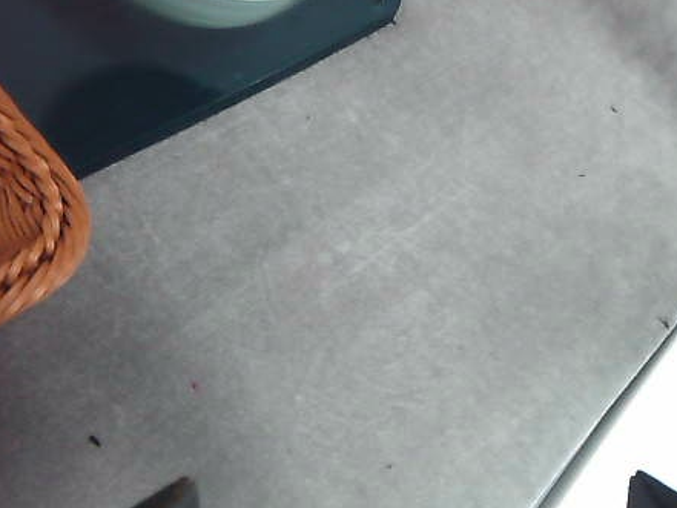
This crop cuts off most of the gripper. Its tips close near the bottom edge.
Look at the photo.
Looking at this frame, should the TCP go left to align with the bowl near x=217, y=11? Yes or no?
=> yes
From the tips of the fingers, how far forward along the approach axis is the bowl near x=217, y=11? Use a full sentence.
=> Along the gripper's pointing direction, the bowl near x=217, y=11 lies ahead of the fingertips by 205mm.
